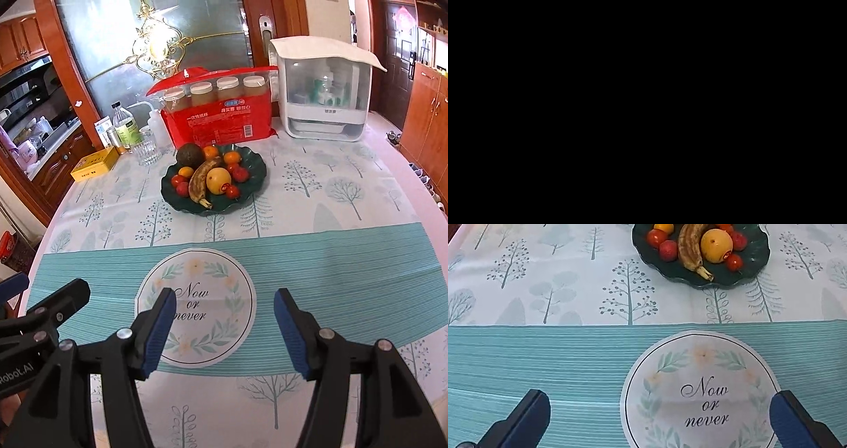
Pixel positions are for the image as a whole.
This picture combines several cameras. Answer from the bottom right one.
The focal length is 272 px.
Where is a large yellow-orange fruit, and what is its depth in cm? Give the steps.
Location: (715, 245)
Opposite edges: (716, 228), (716, 263)
Apparent span = 263 - 228 = 35 px
Real span ≈ 5.6 cm
Distance from the camera = focal length · real span / apparent span = 272 · 5.6 / 35 = 43.5 cm
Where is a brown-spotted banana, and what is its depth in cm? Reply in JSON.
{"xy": [691, 241], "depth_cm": 41.7}
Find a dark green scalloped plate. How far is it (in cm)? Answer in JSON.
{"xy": [755, 265], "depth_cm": 41.8}
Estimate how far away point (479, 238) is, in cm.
49.7
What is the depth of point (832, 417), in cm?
29.4
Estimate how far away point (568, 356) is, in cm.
34.7
